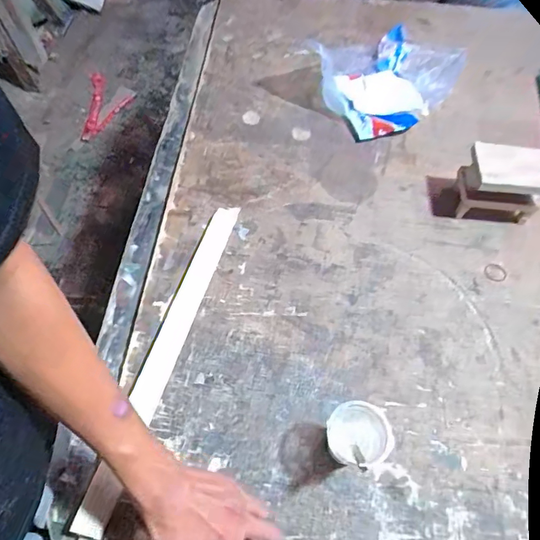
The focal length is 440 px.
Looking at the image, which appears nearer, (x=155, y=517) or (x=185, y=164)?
(x=155, y=517)

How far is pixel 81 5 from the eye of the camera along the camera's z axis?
7.190 ft

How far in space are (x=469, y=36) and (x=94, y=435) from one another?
1.019 metres

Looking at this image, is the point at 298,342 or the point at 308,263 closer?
the point at 298,342

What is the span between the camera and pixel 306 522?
0.525 metres

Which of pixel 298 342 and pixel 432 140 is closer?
pixel 298 342

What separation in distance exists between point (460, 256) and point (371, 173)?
21.0cm

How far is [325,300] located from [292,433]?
0.657 feet

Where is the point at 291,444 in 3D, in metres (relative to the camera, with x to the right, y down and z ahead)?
(0.028, 0.227, 0.569)

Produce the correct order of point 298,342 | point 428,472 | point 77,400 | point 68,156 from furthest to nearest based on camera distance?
1. point 68,156
2. point 298,342
3. point 428,472
4. point 77,400

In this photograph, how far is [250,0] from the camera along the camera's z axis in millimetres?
905

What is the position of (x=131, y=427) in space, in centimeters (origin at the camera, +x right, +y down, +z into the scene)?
(-13.2, 15.0, 41.9)

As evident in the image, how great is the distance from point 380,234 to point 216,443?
40.7 cm

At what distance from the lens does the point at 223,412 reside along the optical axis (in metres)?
0.586

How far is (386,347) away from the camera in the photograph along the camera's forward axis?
63.4cm

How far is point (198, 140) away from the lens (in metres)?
0.817

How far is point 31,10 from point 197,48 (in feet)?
4.457

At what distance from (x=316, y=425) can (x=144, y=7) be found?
2.406 meters

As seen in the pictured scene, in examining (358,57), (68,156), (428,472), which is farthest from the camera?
(68,156)

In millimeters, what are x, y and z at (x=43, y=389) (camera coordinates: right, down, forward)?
(-192, 101, 372)

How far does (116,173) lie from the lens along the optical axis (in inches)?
69.09

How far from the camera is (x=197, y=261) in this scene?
0.687 m

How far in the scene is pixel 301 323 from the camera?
655 millimetres
